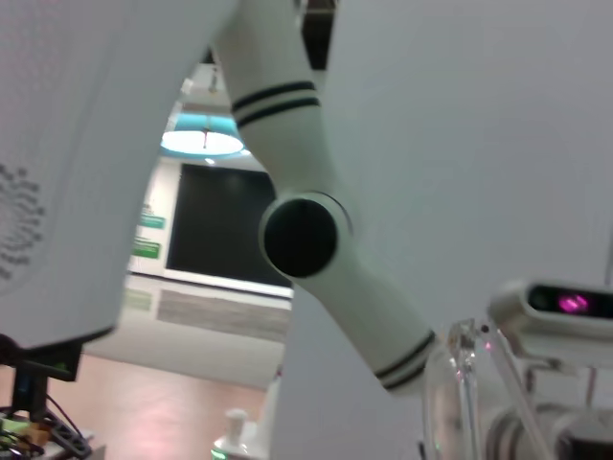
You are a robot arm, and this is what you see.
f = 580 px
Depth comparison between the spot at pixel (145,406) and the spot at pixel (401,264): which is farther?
the spot at pixel (145,406)
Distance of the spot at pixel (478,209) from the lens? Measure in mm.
about 737 millimeters
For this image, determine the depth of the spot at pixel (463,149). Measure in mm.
about 748 millimeters
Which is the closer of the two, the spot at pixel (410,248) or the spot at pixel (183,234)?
the spot at pixel (410,248)
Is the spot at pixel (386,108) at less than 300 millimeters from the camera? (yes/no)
no
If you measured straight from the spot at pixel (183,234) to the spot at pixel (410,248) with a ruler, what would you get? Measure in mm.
about 6468 millimeters
